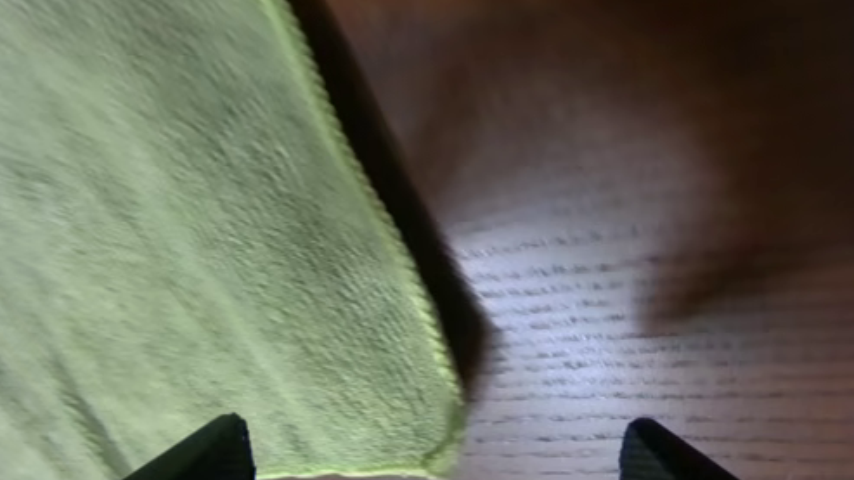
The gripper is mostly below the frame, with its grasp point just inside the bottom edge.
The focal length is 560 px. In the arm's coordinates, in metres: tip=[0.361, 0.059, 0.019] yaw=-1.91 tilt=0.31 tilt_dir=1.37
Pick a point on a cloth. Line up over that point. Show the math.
Cloth: at (149, 274)
Where the gripper would land: (474, 354)
Gap right in the image ≈ -0.086 m
Gap up in the image ≈ 0.004 m
Image right, in the arm's axes = (cos(yaw), sin(yaw)) = (cos(-1.91), sin(-1.91)) = (-0.333, -0.943)
Image up, in the arm's axes = (-sin(yaw), cos(yaw)) = (0.943, -0.333)
Move = gap right · image right + gap up · image up = -0.086 · (-0.333, -0.943) + 0.004 · (0.943, -0.333) = (0.032, 0.080) m
Target = tip + move = (0.361, 0.059) + (0.032, 0.080) = (0.393, 0.139) m
Distance to move = √(0.032² + 0.080²) = 0.086 m
Lined up before moving (within 0.02 m)? 0.086 ≥ 0.02, so no
